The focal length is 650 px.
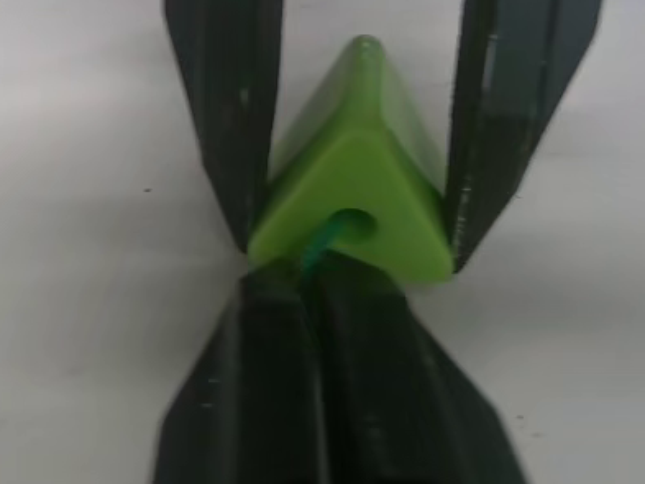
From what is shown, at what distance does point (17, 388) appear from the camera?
0.10 meters

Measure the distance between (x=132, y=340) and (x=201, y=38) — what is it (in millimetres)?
47

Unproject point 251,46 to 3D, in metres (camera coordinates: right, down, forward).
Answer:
(-0.010, -0.027, 0.088)

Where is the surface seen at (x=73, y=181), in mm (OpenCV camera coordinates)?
(-49, -12, 122)

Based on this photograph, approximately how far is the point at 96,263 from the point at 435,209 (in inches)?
2.26

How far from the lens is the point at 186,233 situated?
0.11 m

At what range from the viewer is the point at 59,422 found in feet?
0.30

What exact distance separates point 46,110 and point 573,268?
0.355 ft

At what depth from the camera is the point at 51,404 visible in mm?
94

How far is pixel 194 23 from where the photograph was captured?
88mm

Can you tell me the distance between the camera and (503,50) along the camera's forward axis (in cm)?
8.5

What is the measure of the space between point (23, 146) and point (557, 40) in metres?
0.10

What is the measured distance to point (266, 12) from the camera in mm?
89

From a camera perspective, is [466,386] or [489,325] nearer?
[466,386]

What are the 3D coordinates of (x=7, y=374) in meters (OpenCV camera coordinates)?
(-0.049, 0.021, 0.097)

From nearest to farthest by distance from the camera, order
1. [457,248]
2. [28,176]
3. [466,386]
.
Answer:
1. [466,386]
2. [457,248]
3. [28,176]

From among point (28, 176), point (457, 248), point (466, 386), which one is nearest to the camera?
point (466, 386)

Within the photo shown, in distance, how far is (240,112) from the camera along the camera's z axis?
0.297ft

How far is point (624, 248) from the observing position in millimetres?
113

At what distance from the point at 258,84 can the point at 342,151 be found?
0.052 ft

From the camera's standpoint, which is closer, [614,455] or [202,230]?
[614,455]
